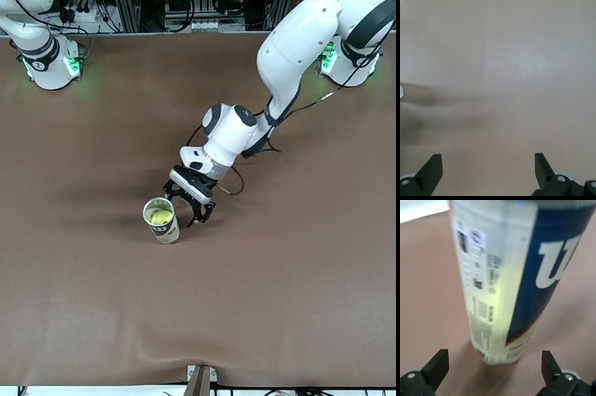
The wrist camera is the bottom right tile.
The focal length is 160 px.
gripper line to the can located at (508, 282), vertical (wrist cam): up by 7.8 cm
the can located at (508, 282) L/R: right
depth of the can located at (508, 282): 9.0 cm
